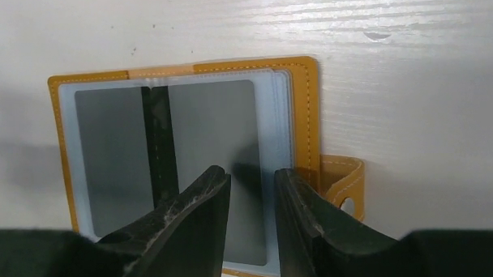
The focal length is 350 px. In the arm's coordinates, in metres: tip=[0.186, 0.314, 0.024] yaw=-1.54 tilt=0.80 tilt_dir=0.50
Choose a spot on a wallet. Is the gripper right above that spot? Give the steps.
Wallet: at (160, 121)
Where the gripper would land: (259, 169)
Error right in the image ≈ -0.055 m
Error up in the image ≈ 0.018 m
Image right, in the arm's axes = (cos(yaw), sin(yaw)) = (cos(-1.54), sin(-1.54)) = (0.031, -1.000)
Image up, in the arm's axes = (-sin(yaw), cos(yaw)) = (1.000, 0.031)
Move = error right × image right + error up × image up = -0.055 × (0.031, -1.000) + 0.018 × (1.000, 0.031) = (0.016, 0.056) m
New position = tip + move = (0.186, 0.314) + (0.016, 0.056) = (0.202, 0.370) m
Distance to move = √(0.016² + 0.056²) = 0.058 m
Lined up (within 0.02 m)? 0.058 ≥ 0.02, so no
